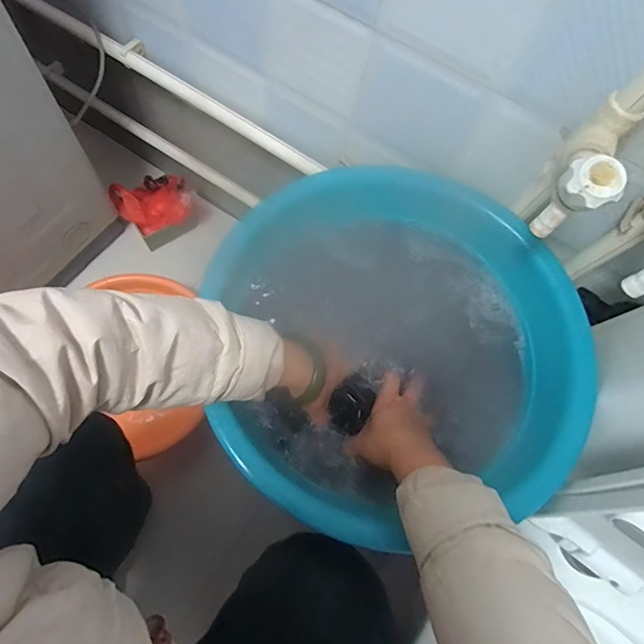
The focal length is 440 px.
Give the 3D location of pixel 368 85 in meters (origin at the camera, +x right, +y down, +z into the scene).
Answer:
(0.057, -0.304, 0.561)

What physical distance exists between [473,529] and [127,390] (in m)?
0.266

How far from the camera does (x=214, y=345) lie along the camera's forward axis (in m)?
0.345

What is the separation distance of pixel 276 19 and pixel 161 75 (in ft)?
0.867

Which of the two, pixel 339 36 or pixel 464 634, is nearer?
pixel 464 634

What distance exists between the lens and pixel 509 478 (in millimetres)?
468

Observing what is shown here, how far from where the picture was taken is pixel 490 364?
0.540 meters

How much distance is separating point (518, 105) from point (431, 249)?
0.179 metres

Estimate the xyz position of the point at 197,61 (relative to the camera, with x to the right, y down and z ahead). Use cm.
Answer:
(-21.4, -44.4, 71.4)

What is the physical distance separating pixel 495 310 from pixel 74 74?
42.71 inches

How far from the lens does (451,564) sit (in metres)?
0.328

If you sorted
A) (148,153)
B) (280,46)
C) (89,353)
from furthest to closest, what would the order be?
1. (148,153)
2. (280,46)
3. (89,353)

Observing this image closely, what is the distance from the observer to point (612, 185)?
353mm

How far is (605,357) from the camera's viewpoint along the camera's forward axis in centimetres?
50.1

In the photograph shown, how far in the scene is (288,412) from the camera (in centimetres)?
49.9

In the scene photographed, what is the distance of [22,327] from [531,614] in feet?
1.159

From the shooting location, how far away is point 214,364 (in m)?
0.345

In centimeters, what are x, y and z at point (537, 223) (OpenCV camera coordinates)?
(19.1, -9.0, 41.7)

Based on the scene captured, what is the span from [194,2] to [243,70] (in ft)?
0.372

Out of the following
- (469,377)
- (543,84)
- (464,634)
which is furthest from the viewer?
(469,377)

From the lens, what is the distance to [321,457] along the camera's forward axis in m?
0.487

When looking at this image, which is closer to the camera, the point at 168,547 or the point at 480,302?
the point at 480,302

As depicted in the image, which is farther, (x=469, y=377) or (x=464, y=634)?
(x=469, y=377)
